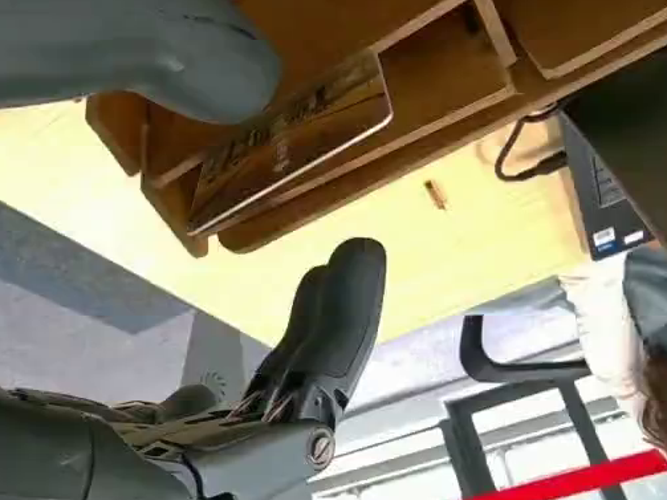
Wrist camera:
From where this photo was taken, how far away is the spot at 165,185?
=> Close to 172mm.
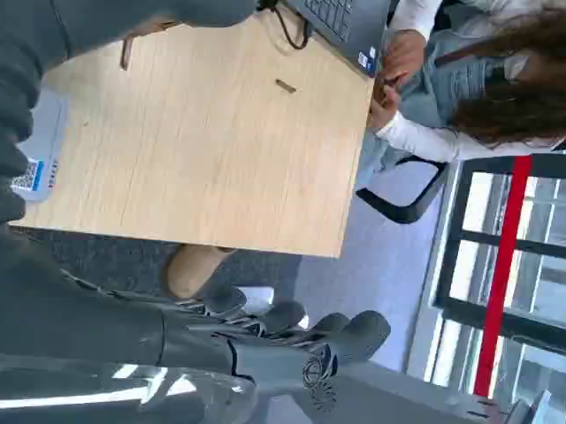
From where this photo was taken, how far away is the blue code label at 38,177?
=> Close to 271mm.
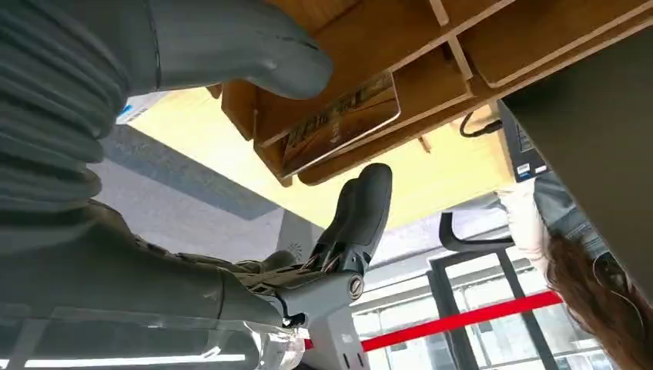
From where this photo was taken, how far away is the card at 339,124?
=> Close to 140mm.
